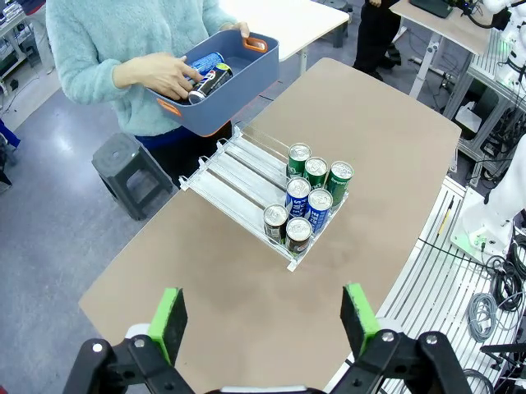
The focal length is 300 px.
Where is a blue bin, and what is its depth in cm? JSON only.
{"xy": [255, 65], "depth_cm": 63.4}
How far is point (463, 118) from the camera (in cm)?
170.5
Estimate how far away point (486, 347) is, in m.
0.580
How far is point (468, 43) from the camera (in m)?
1.179
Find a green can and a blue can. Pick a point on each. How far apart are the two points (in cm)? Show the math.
Green can: at (340, 174), depth: about 62.3 cm
Blue can: at (320, 199), depth: about 60.1 cm
Gap across the image: about 7.2 cm
Depth gap = 62.3 - 60.1 = 2.2 cm
Total distance = sqrt(gap across the image^2 + depth gap^2) = sqrt(7.2^2 + 2.2^2) = 7.5 cm
